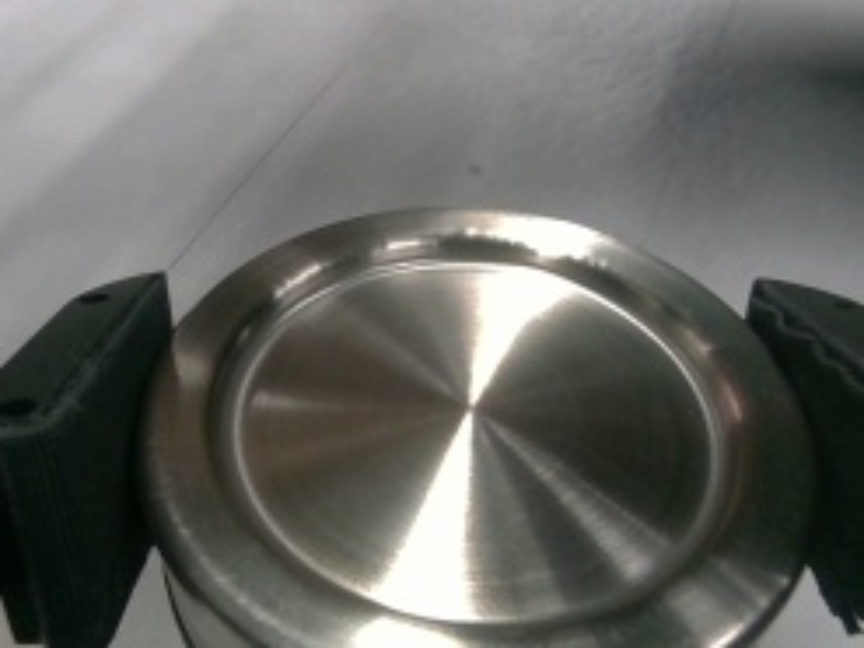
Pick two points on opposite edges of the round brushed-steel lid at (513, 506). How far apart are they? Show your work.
Real size ≈ 6.9 cm
Edges: (152, 506), (806, 506)
Size in pixels = 806 − 152 = 654 px
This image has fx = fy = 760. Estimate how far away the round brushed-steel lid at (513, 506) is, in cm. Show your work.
Distance from the camera = focal length × real size / size in pixels = 760 × 6.9 / 654 = 8.0 cm
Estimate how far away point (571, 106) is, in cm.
20.6
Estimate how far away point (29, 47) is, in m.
0.204
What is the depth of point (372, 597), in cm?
7.3
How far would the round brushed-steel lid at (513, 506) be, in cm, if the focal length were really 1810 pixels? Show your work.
Distance from the camera = focal length × real size / size in pixels = 1810 × 6.9 / 654 = 19.1 cm
